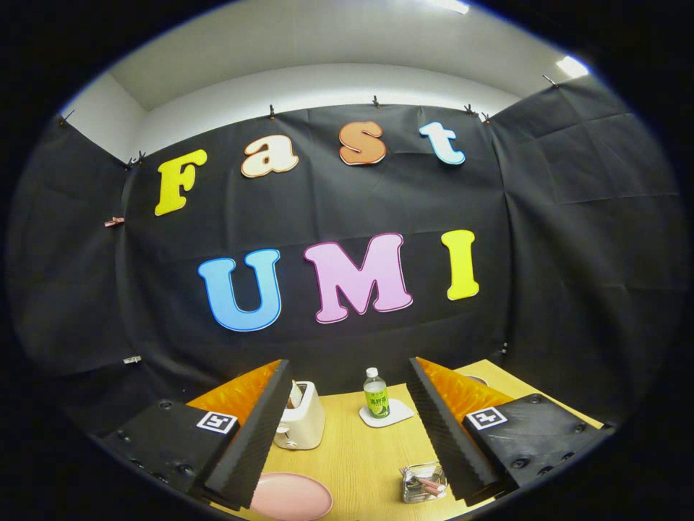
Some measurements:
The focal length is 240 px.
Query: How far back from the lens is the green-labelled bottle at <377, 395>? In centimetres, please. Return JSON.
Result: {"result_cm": 52.2}
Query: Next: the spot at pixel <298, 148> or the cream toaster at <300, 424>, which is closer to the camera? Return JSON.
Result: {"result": "cream toaster at <300, 424>"}
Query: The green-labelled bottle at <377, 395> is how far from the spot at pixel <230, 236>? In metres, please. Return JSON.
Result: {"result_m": 0.805}
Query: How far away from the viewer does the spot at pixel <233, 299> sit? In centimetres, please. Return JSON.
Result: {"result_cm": 81.9}
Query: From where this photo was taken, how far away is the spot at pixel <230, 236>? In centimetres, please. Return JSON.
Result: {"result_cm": 84.0}
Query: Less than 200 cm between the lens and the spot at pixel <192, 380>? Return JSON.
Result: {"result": true}
